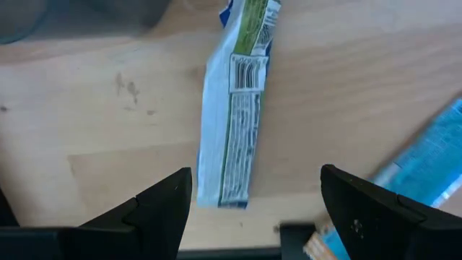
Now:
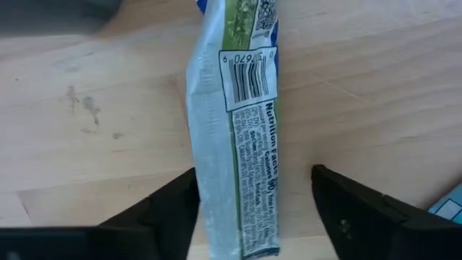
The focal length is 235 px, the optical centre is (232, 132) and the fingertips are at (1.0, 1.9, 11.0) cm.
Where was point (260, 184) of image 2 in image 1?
[242, 150]
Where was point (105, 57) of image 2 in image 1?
[147, 52]
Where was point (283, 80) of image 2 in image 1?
[272, 74]
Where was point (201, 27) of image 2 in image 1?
[221, 33]
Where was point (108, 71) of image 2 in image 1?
[148, 63]
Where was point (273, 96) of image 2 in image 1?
[260, 89]
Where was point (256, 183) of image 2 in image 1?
[239, 148]
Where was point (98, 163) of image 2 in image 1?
[133, 134]
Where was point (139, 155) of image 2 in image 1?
[166, 128]
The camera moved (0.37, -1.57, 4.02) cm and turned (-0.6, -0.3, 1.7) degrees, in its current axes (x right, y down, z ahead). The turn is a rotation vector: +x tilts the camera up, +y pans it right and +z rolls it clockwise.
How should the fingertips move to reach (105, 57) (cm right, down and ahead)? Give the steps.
Same point in image 1: (147, 52)
Lens distortion: small
With the camera's turn undone = (147, 52) rotated by (0.6, 0.3, -1.7) degrees = (146, 52)
Shift in x = 146 − 105 = 41 px
Pixels from centre = 146 − 232 = -86 px
Depth = (focal length × move right − pixels from centre × move ahead) ÷ shift = (235 × 0.37 − (-86) × 4.02) ÷ 41 = (86.95 − (-345.72)) ÷ 41 = 432.67 ÷ 41 = 10.6 cm
Right of the camera = (x − centre x) × depth ÷ focal length = (105 − 232) × 10.6 ÷ 235 = -5.7 cm
Down from the camera = (y − centre y) × depth ÷ focal length = (57 − 132) × 10.6 ÷ 235 = -3.4 cm
Offset = (right, down, depth) − fingertips = (-5.7, -3.4, 10.6) − (1.0, 1.9, 11.0) = (-6.7, -5.3, -0.4) cm
Between the fingers? no
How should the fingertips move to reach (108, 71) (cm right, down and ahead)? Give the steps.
Same point in image 1: (148, 63)
Lens distortion: small
With the camera's turn undone = (148, 63) rotated by (0.6, 0.3, -1.7) degrees = (147, 63)
Shift in x = 147 − 108 = 39 px
Pixels from centre = 147 − 232 = -85 px
Depth = (focal length × move right − pixels from centre × move ahead) ÷ shift = (235 × 0.37 − (-85) × 4.02) ÷ 39 = (86.95 − (-341.7)) ÷ 39 = 428.65 ÷ 39 = 11.0 cm
Right of the camera = (x − centre x) × depth ÷ focal length = (108 − 232) × 11.0 ÷ 235 = -5.8 cm
Down from the camera = (y − centre y) × depth ÷ focal length = (71 − 132) × 11.0 ÷ 235 = -2.9 cm
Offset = (right, down, depth) − fingertips = (-5.8, -2.9, 11.0) − (1.0, 1.9, 11.0) = (-6.8, -4.8, 0.0) cm
Between the fingers? no
